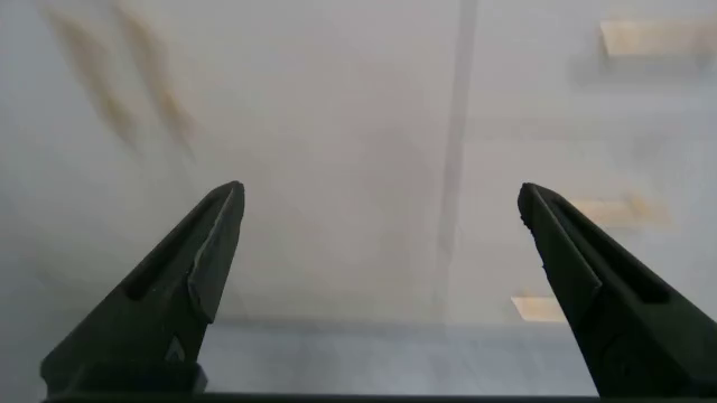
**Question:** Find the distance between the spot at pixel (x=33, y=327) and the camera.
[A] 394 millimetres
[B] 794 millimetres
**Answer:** B

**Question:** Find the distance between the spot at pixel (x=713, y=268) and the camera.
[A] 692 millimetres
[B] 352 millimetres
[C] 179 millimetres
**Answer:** A

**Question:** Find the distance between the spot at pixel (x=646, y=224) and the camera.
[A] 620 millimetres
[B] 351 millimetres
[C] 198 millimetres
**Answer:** A

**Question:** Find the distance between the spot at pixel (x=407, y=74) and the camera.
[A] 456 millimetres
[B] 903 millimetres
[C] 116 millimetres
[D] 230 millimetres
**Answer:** A

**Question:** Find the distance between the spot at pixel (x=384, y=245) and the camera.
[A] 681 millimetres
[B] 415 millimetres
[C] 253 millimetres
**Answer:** A

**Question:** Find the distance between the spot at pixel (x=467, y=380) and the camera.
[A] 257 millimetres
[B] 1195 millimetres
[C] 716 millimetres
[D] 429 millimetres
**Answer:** C

